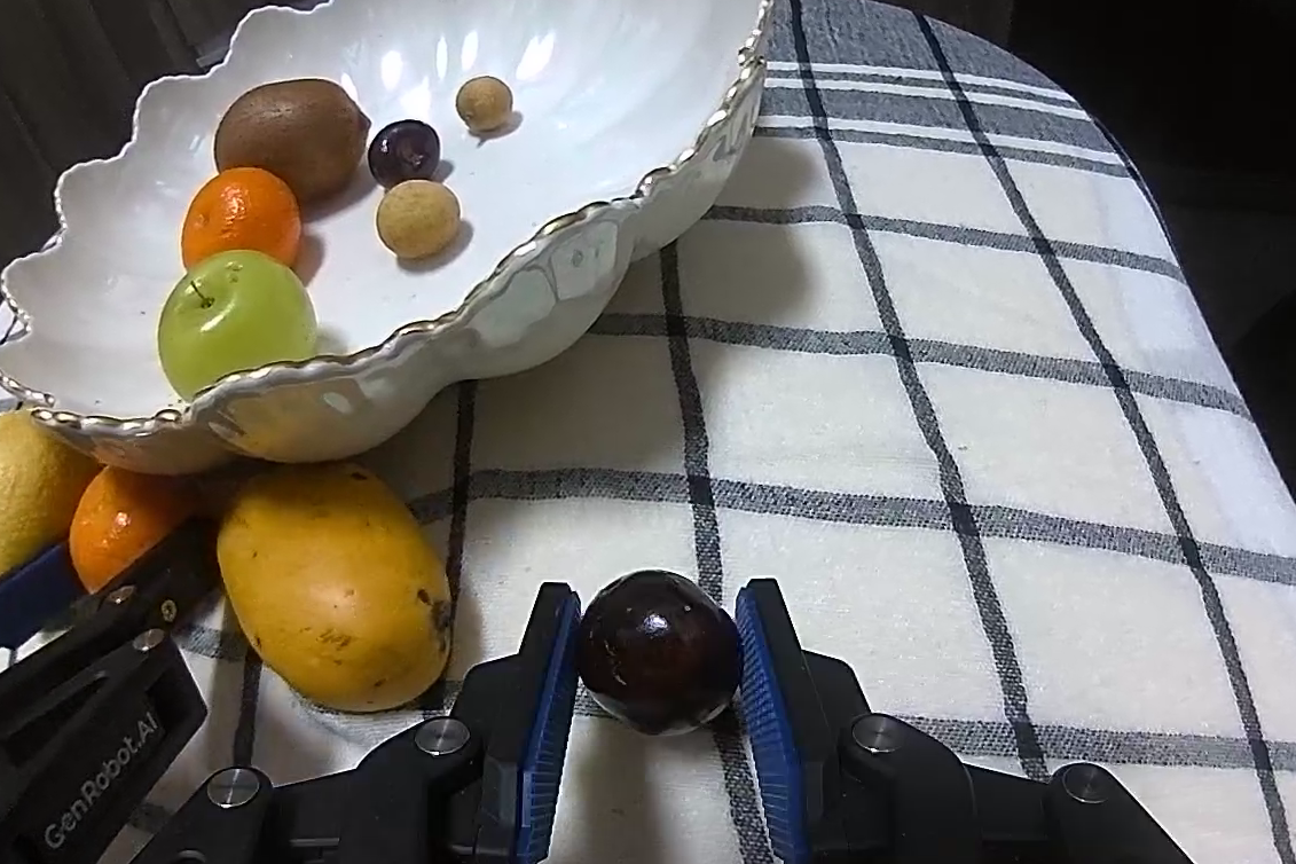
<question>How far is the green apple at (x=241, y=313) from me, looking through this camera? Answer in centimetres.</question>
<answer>Around 16.1 centimetres.</answer>
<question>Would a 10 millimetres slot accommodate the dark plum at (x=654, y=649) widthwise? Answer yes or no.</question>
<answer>no</answer>
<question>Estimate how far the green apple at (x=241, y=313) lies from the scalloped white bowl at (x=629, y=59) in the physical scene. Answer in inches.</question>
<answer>Close to 6.7 inches.</answer>
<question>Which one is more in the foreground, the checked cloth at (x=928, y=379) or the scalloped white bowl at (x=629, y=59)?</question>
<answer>Going with the checked cloth.</answer>
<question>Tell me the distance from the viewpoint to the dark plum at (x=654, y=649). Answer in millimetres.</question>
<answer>Roughly 105 millimetres from the viewpoint.</answer>
